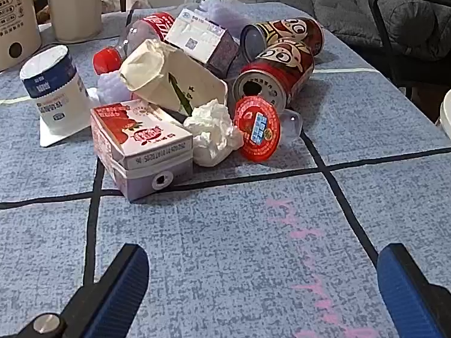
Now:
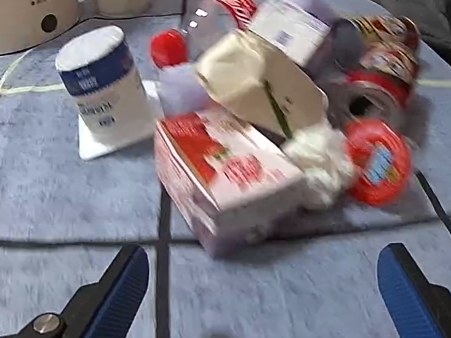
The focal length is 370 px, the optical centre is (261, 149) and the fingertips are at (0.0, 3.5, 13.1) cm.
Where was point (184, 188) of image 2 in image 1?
[107, 151]
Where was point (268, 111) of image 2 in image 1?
[174, 98]
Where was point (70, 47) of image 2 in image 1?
[29, 63]
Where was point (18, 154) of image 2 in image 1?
out of view
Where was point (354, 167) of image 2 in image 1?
[239, 132]
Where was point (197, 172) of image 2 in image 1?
[115, 138]
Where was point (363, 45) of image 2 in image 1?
[264, 44]
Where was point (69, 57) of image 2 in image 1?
[29, 70]
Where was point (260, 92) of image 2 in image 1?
[166, 84]
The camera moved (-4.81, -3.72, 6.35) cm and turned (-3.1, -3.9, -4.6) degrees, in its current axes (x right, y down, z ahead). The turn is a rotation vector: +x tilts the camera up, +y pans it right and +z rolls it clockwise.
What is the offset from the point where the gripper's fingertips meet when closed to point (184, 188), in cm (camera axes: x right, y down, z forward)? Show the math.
In image 1: (107, 151)
Lens distortion: large, but it has little effect on this depth
Corrected for the turn = (107, 151) rotated by (3.1, 3.9, 4.6) degrees = (137, 120)
Disparity in y = 120 - 188 = -68 px
Pixels from centre = 120 - 149 = -29 px
Depth = (focal length × move down - pixels from centre × move ahead) / disparity = (370 × (-3.72) - (-29) × 6.35) / (-68) = (-1376.4 - (-184.15)) / (-68) = -1192.25 / (-68) = 17.5 cm
Right of the camera = (x - centre x) × depth / focal length = (184 - 261) × 17.5 / 370 = -3.6 cm
Down from the camera = (y - centre y) × depth / focal length = (188 - 149) × 17.5 / 370 = 1.8 cm
Offset = (right, down, depth) - fingertips = (-3.6, 1.8, 17.5) - (0.0, 3.5, 13.1) = (-3.6, -1.7, 4.4) cm
Between the fingers? no
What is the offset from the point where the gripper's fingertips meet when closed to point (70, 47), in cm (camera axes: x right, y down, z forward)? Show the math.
In image 1: (29, 63)
Lens distortion: too large to triangulate
Depth ≈ 20.3 cm
Right of the camera ≈ -11.9 cm
Down from the camera ≈ -6.4 cm
Offset = (right, down, depth) - fingertips = (-11.9, -6.4, 20.3) - (0.0, 3.5, 13.1) = (-11.9, -9.9, 7.2) cm
Between the fingers? no
